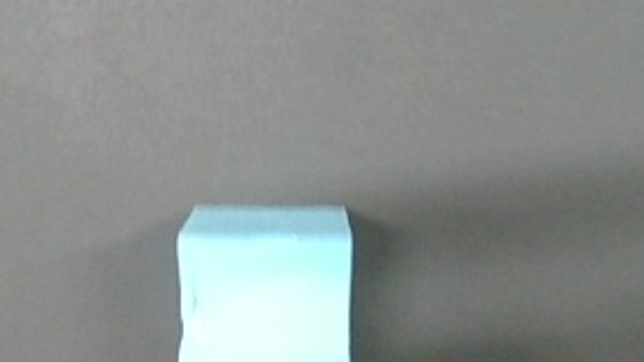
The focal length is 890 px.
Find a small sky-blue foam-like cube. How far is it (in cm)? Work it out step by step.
Pixel: (266, 315)
Opposite edges: (178, 312), (353, 314)
Size in pixels = √((353 − 178)² + (314 − 312)²) = 175 px
Physical size ≈ 5.6 cm
Distance = focal length × physical size / size in pixels = 890 × 5.6 / 175 = 28.5 cm
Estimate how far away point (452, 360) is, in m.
0.342
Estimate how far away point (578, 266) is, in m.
0.334
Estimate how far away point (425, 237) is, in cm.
33.4
